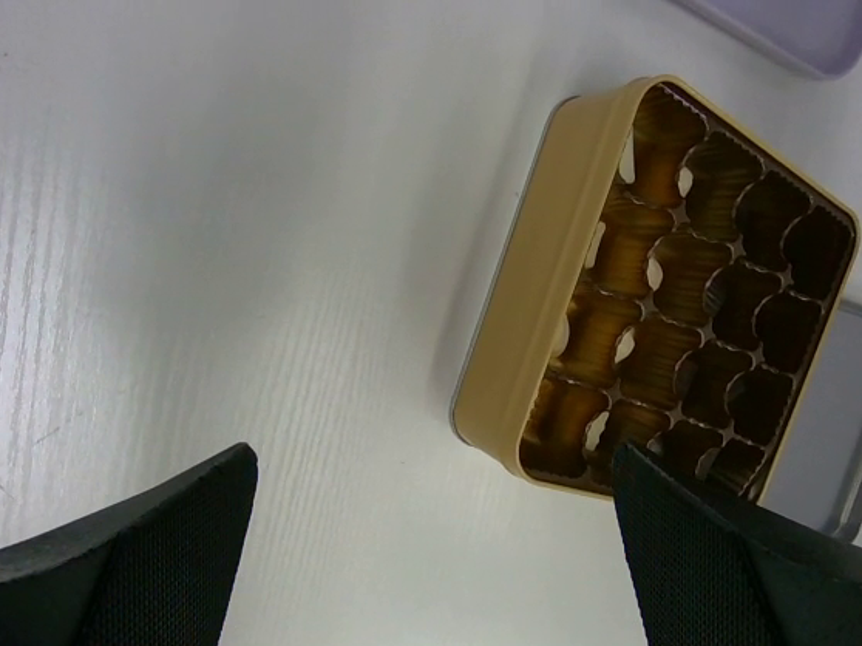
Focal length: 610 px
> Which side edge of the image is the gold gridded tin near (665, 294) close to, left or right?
right
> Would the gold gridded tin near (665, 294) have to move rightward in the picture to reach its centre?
no
